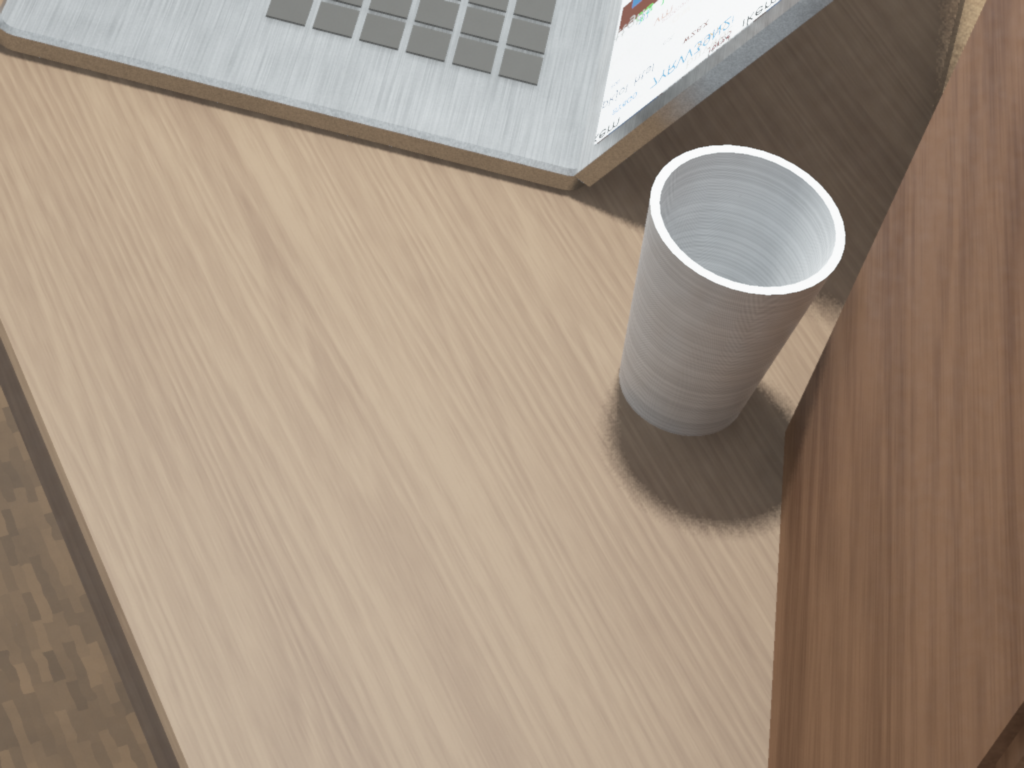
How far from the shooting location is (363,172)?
866 millimetres

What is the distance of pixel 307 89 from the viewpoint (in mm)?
871

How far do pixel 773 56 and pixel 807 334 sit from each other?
154 millimetres

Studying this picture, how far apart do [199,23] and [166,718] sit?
305mm

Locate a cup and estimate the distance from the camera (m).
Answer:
(706, 317), 0.754 m

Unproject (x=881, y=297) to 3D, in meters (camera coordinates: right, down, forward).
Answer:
(0.117, -0.027, 0.716)

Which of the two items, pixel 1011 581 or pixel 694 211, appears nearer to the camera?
pixel 1011 581

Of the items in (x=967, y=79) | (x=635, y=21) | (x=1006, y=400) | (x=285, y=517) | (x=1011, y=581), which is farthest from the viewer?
(x=635, y=21)

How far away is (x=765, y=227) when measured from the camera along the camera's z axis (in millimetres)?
797

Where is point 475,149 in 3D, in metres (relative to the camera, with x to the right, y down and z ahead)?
(-0.014, -0.091, 0.870)

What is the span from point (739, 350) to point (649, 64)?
0.498 feet

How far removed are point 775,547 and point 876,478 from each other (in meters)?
0.124

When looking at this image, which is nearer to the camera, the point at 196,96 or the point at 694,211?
the point at 694,211

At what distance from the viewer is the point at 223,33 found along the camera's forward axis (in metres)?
0.882

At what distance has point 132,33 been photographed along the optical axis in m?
0.872

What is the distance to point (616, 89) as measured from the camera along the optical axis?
881mm

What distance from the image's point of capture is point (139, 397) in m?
0.779

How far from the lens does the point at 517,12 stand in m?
0.921
